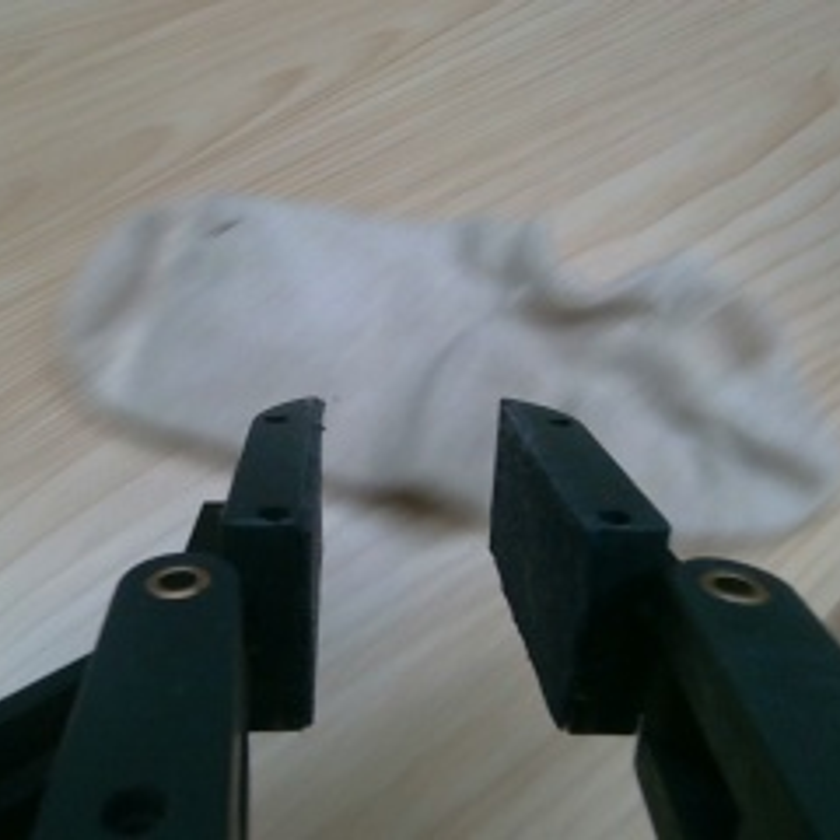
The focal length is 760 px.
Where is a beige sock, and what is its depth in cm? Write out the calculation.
Position in the image: (250, 306)
Opposite edges: (72, 320), (809, 403)
Size in pixels = sqrt((809 - 72)^2 + (403 - 320)^2) = 742 px
Real size: about 17.9 cm
Depth = focal length * real size / size in pixels = 760 * 17.9 / 742 = 18.3 cm
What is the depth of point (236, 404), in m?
0.179
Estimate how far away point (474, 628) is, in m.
0.150
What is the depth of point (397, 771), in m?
0.137
